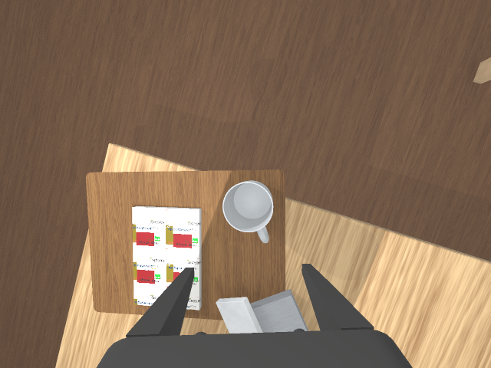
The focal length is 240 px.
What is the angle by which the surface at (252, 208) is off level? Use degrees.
Approximately 0°.
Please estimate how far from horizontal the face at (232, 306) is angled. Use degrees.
Approximately 27°.
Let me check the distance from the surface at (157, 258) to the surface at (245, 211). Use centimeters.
Approximately 20 centimeters.
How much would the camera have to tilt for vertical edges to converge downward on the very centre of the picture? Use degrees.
Approximately 8°.
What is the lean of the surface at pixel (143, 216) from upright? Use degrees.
Approximately 90°.
